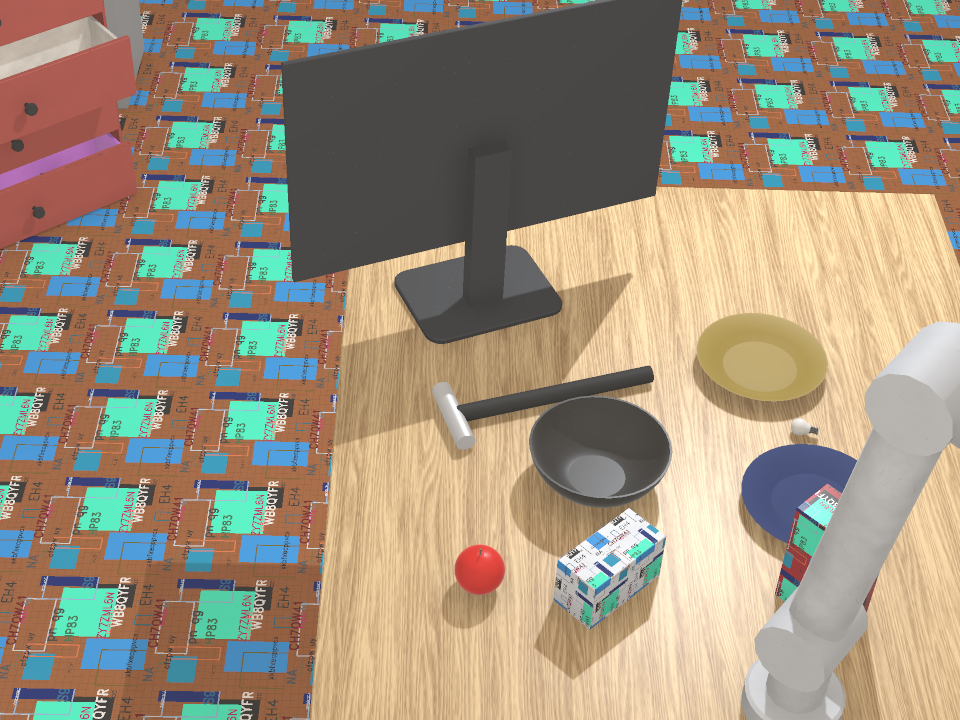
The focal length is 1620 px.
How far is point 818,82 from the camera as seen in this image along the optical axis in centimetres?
425.8

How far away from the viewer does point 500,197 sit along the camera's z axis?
229.7cm

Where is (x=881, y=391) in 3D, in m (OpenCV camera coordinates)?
(0.371, 0.029, 1.502)

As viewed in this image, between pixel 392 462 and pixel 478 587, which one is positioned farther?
pixel 392 462

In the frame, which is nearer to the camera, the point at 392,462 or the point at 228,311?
the point at 392,462

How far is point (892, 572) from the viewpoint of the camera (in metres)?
2.077

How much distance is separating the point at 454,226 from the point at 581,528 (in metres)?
0.496

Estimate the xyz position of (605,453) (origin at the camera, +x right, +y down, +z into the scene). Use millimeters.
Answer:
(171, 127, 2207)

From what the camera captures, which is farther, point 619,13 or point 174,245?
point 174,245

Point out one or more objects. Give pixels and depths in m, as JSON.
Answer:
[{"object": "box", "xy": [609, 568], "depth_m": 1.964}, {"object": "monitor", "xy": [474, 150], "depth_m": 2.244}]

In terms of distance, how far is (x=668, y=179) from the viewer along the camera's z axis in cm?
391.6

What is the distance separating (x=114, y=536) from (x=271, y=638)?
1.268 ft

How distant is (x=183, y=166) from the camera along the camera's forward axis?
3.880 metres

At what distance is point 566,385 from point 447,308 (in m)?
0.244

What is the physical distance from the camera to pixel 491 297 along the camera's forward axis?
95.27 inches

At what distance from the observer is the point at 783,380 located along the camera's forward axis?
2.330 metres

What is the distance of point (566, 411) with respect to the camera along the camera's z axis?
220.3cm

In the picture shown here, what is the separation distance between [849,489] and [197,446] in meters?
1.821
